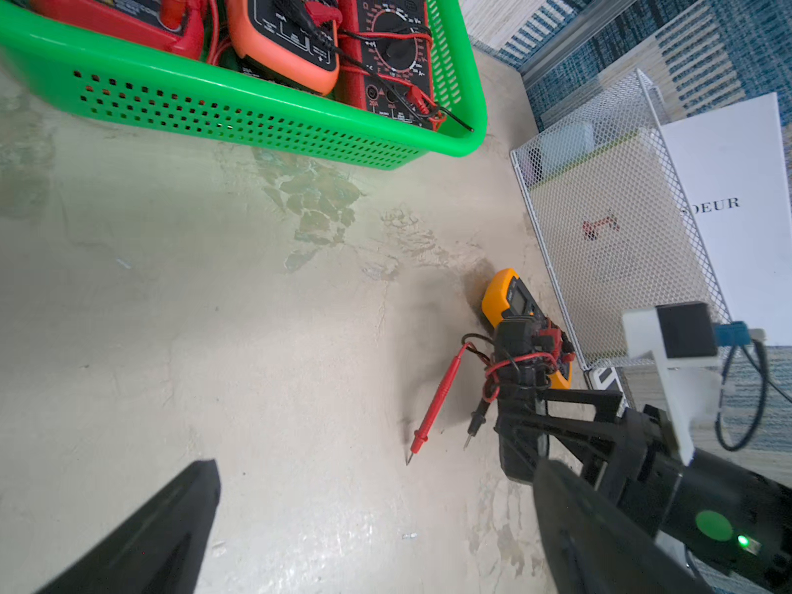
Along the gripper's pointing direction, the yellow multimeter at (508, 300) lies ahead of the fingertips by twenty-five centimetres.
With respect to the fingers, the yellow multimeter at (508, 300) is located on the right.
